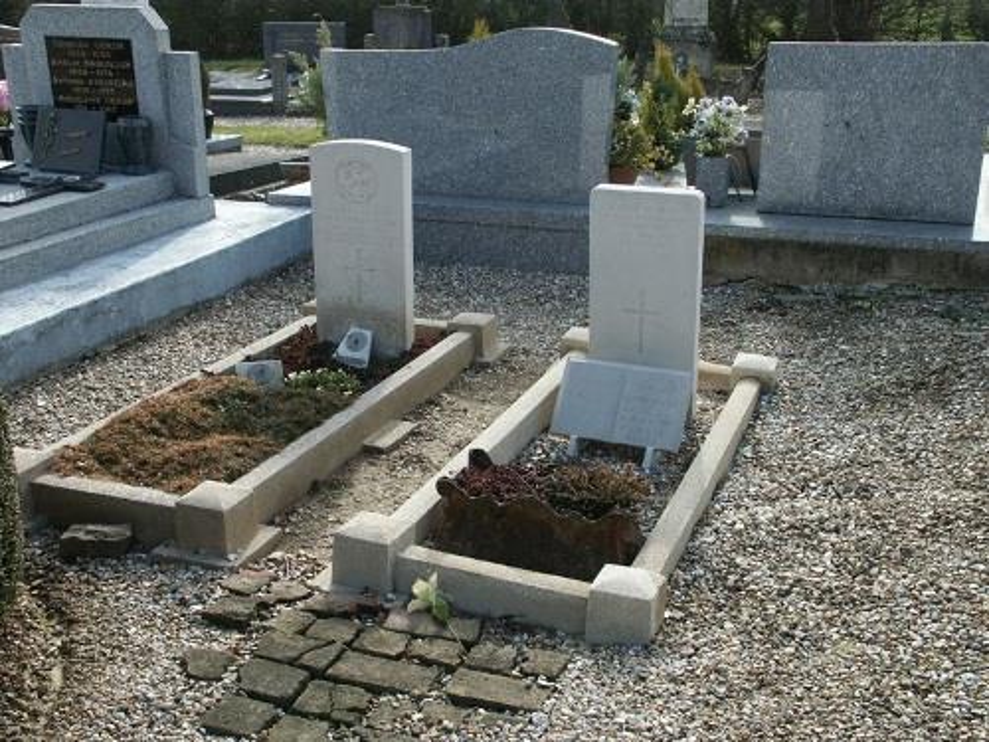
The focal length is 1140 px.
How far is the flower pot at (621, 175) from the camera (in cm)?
981.2
